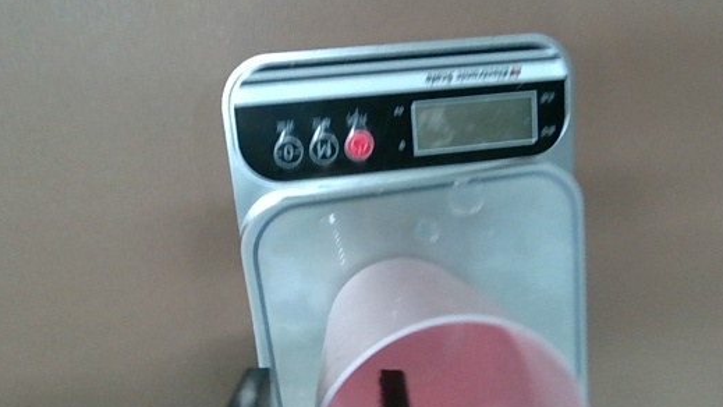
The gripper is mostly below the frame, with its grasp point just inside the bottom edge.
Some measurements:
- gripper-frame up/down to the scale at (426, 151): up by 0.076 metres
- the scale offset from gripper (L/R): right by 0.038 metres
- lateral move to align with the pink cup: right by 0.059 metres
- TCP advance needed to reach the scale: 0.059 metres
